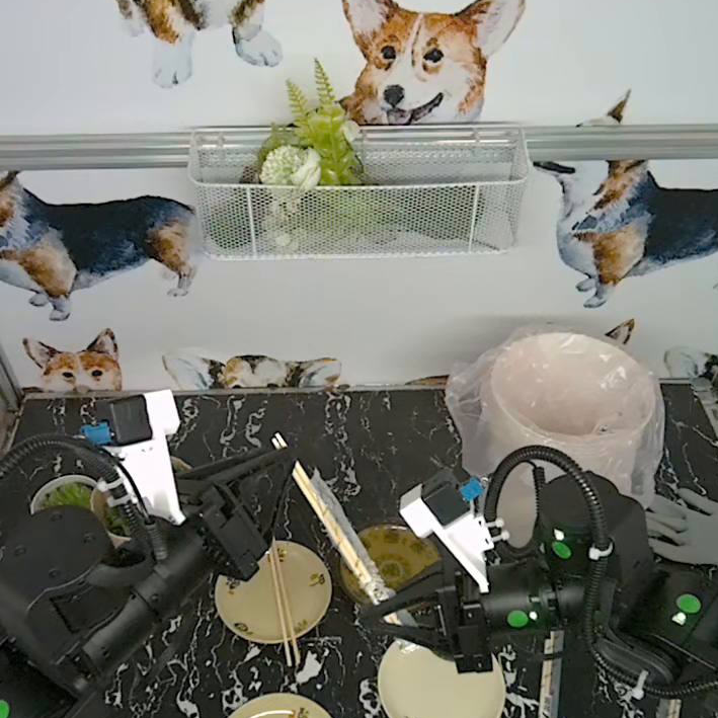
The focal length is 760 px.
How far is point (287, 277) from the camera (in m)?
1.133
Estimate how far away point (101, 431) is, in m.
0.495
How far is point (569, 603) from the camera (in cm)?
57.5
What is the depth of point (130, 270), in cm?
111.5
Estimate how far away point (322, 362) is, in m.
1.264
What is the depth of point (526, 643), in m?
0.956
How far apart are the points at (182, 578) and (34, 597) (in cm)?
12.0
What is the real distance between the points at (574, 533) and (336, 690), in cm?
48.7
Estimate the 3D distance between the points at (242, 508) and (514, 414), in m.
0.447
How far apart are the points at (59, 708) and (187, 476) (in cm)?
18.3
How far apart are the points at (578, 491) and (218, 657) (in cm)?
58.9
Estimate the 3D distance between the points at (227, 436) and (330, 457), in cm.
16.8
